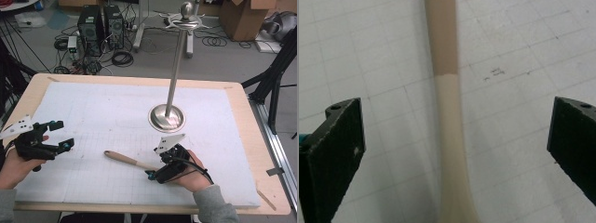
What's the range from the camera to the pale wooden spoon @ <443, 80>? Tell me briefly. -> That's 0.167 meters.
Which is more close to camera, the surface at <546, 102> or the surface at <453, 187>? Tell me briefly. -> The surface at <453, 187> is nearer.
The surface at <451, 151> from the pale wooden spoon @ <443, 80>, distance? Tell me briefly. -> It comes to 0.049 meters.
